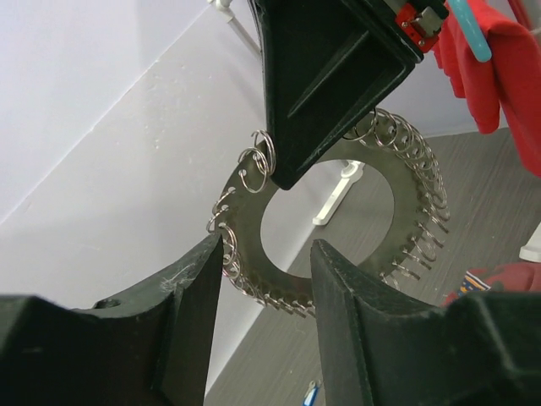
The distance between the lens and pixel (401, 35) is 4.9 inches.
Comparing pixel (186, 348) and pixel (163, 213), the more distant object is pixel (163, 213).
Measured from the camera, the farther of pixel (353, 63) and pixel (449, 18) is pixel (449, 18).
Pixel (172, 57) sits 29.8 inches from the camera.
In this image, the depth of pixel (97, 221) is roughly 27.7 inches.
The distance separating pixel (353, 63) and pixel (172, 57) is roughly 28.5 inches.
